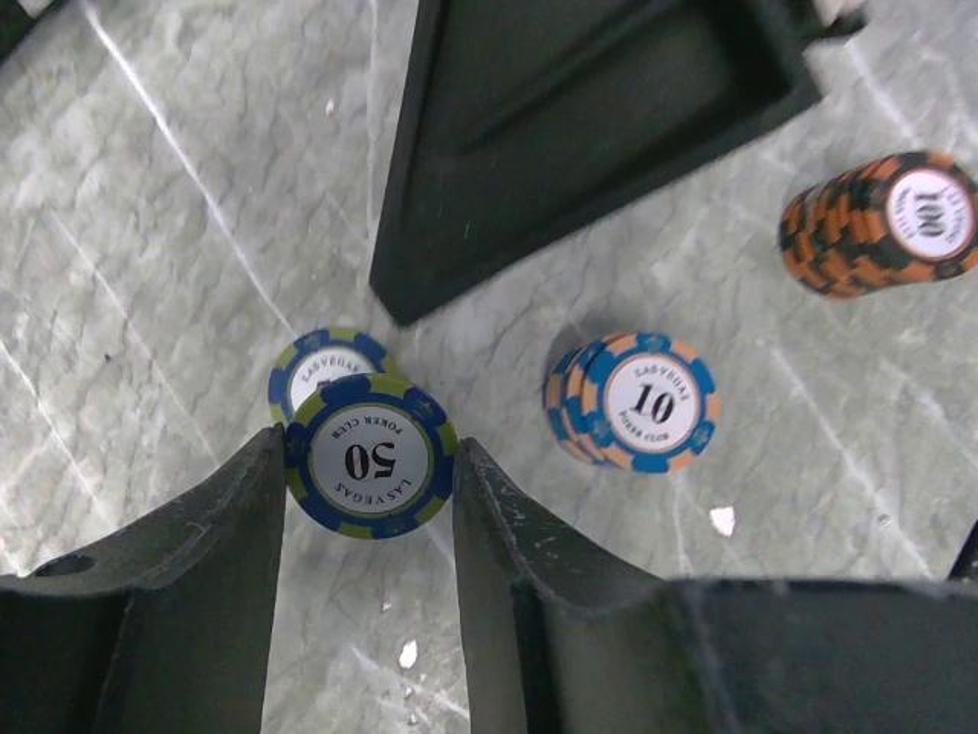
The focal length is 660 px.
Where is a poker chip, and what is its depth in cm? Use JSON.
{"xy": [369, 431], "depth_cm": 14.6}
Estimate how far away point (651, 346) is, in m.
0.188
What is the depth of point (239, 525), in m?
0.093
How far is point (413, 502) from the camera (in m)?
0.150
